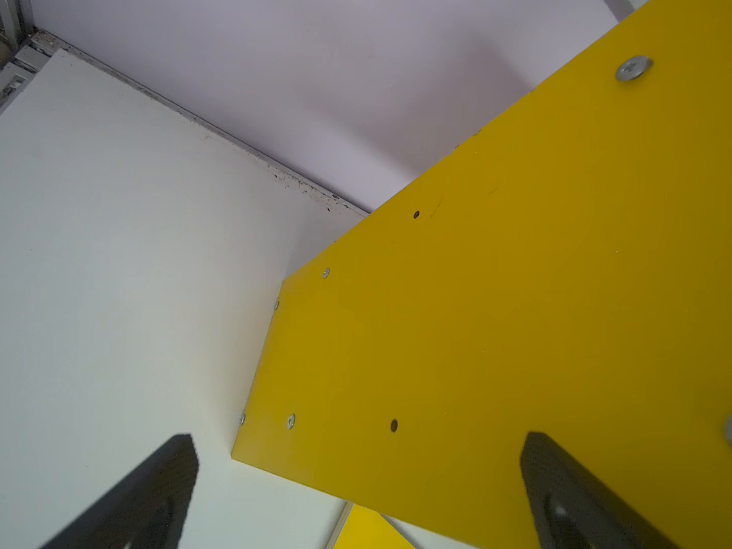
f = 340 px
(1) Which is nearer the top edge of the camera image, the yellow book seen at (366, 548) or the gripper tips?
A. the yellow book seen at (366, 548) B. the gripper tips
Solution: B. the gripper tips
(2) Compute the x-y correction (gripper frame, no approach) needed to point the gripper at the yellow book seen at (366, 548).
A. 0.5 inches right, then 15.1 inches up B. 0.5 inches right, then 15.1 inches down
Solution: B. 0.5 inches right, then 15.1 inches down
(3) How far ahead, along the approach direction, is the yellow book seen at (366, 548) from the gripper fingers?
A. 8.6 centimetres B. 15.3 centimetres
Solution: B. 15.3 centimetres
